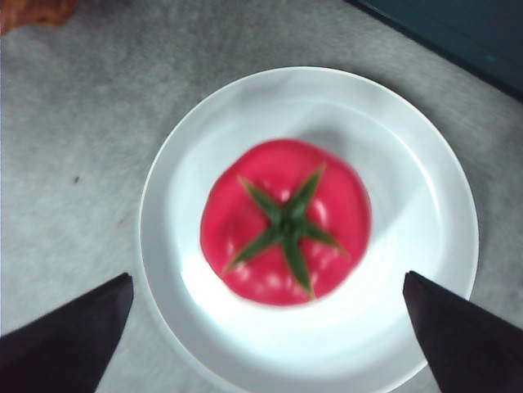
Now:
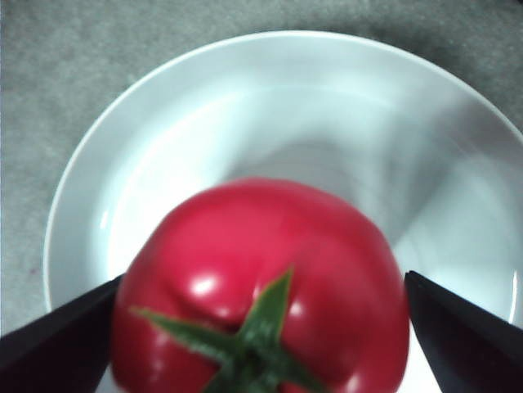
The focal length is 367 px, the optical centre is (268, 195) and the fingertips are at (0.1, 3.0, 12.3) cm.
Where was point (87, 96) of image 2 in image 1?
[173, 105]
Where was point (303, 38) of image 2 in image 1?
[314, 71]
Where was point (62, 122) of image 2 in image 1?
[155, 121]
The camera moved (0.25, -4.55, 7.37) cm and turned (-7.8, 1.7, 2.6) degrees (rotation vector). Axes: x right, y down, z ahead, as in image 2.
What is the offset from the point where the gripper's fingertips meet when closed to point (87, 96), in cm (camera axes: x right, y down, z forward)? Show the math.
In image 1: (173, 105)
Lens distortion: small
Without the rotation = (173, 105) rotated by (7.8, -1.7, -2.6) degrees = (151, 54)
Parallax in x = 151 - 87 = 64 px
Pixels from centre = 151 - 268 = -117 px
Depth = (focal length · move right - pixels from centre · move ahead) / parallax = (367 · 0.25 - (-117) · 7.37) / 64 = (91.75 - (-862.29)) / 64 = 954.04 / 64 = 14.9 cm
Right of the camera = (x - centre x) · depth / focal length = (87 - 268) · 14.9 / 367 = -7.3 cm
Down from the camera = (y - centre y) · depth / focal length = (96 - 195) · 14.9 / 367 = -4.0 cm
From the fingertips = (right, down, depth) - fingertips = (-7.3, -4.0, 14.9) - (0.1, 3.0, 12.3) = (-7.4, -7.0, 2.6) cm
Between the fingers? no
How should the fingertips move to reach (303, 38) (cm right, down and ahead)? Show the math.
In image 1: (314, 71)
Lens distortion: small
Without the rotation = (314, 71) rotated by (7.8, -1.7, -2.6) degrees = (298, 11)
Parallax in y = 11 - 38 = -27 px
Pixels from centre = 11 - 195 = -184 px
Depth = (focal length · move down - pixels from centre · move ahead) / parallax = (367 · (-4.55) - (-184) · 7.37) / (-27) = (-1669.85 - (-1356.08)) / (-27) = -313.77 / (-27) = 11.6 cm
Right of the camera = (x - centre x) · depth / focal length = (303 - 268) · 11.6 / 367 = 1.1 cm
Down from the camera = (y - centre y) · depth / focal length = (38 - 195) · 11.6 / 367 = -5.0 cm
From the fingertips = (right, down, depth) - fingertips = (1.1, -5.0, 11.6) - (0.1, 3.0, 12.3) = (1.0, -8.0, -0.7) cm
Between the fingers? no
